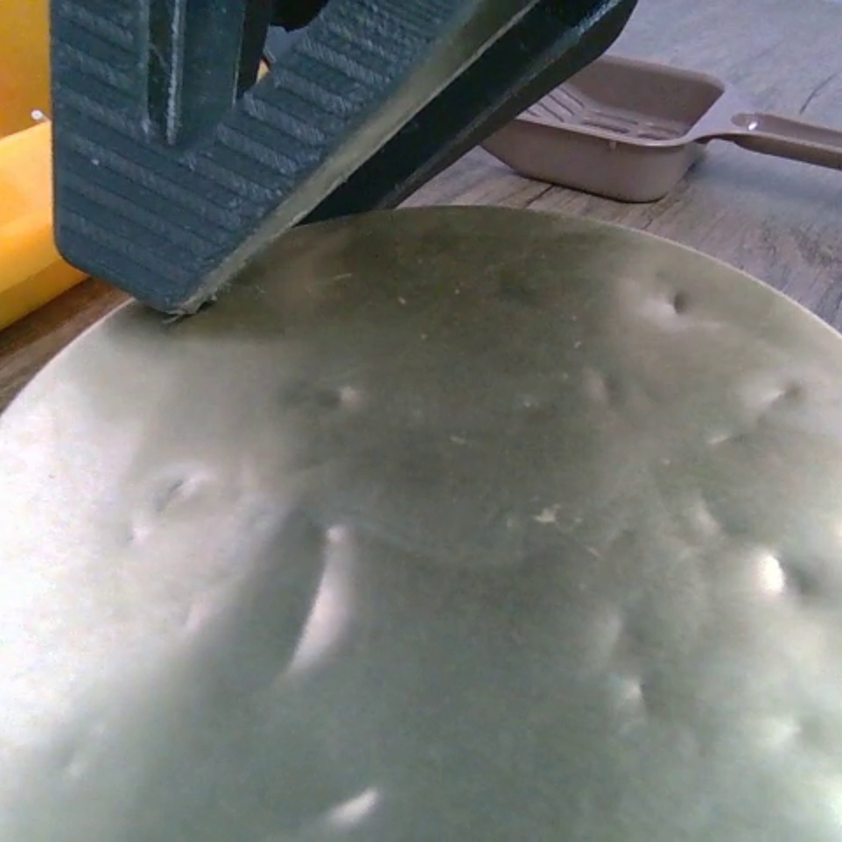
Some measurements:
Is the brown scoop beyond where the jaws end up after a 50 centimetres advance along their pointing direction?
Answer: No.
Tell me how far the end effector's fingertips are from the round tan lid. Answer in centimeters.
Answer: 5.4
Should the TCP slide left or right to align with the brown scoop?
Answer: right
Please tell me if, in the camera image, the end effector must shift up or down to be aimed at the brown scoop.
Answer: up
